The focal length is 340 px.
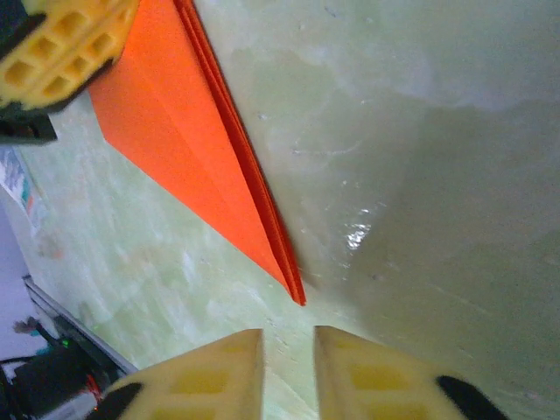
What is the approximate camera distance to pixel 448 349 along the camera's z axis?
82 mm

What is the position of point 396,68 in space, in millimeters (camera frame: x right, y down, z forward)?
(24, -30, 70)

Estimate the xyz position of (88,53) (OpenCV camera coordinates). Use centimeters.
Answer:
(-7.1, -5.7, 12.3)

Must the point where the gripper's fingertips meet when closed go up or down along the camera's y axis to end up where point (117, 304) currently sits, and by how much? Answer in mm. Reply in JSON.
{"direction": "down", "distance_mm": 35}

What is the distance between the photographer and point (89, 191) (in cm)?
22.3

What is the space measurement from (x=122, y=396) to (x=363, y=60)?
8.2cm

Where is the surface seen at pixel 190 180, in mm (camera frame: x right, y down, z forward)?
(-36, -12, 134)

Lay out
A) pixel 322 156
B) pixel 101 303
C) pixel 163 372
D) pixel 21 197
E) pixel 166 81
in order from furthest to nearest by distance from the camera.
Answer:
pixel 21 197
pixel 101 303
pixel 166 81
pixel 322 156
pixel 163 372

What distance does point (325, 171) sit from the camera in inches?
3.57

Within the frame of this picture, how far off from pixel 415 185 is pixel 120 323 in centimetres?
27.1

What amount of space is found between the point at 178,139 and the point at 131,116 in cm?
3.5

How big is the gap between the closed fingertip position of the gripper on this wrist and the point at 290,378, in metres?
0.049

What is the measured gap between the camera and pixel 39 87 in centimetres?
12.2

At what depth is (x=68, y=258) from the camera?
0.324 meters

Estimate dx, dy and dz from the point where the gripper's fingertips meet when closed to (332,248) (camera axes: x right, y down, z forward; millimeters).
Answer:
(13, -26, 4)

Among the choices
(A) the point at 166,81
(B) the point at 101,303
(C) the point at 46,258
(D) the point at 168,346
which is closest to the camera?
(A) the point at 166,81

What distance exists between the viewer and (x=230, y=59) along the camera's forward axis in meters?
0.101

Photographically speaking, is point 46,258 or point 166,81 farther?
point 46,258

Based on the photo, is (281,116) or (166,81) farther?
(166,81)

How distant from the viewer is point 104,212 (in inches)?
8.50

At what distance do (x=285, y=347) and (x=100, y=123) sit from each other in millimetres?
142

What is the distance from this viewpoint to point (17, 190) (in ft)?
1.191

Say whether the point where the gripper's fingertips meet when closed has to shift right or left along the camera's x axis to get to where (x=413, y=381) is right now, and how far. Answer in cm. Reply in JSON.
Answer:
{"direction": "right", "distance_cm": 2.3}

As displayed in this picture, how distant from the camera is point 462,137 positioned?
0.066 metres

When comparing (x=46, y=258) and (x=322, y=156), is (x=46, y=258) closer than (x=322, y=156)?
No

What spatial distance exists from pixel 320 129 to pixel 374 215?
0.084ft
